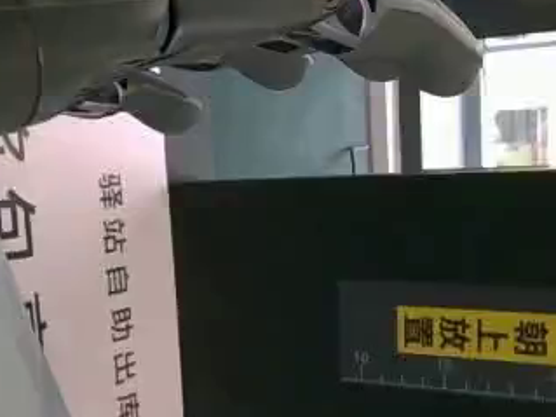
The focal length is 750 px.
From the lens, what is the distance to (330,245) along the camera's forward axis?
1.085ft

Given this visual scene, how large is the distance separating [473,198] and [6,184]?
179 mm

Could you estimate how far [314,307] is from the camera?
0.337 meters

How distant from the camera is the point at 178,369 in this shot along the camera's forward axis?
1.218 feet

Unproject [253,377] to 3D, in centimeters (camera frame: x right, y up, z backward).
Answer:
(-1.2, -8.2, -35.4)

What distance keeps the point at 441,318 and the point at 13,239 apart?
0.565ft

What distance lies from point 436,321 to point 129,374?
13.9 cm

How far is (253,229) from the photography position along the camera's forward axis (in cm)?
34.9

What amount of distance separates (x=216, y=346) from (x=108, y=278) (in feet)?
0.223

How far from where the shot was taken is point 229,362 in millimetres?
360

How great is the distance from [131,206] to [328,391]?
123 millimetres

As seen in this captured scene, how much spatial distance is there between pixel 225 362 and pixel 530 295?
5.87 inches

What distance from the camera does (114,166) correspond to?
1.089 feet

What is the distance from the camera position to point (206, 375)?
0.366m

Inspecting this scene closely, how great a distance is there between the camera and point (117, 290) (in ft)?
1.085

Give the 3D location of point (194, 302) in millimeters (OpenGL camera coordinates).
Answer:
(-41, -47, -367)

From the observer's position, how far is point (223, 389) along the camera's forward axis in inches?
14.28

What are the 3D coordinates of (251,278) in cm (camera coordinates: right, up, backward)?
(-1.2, -3.3, -35.1)
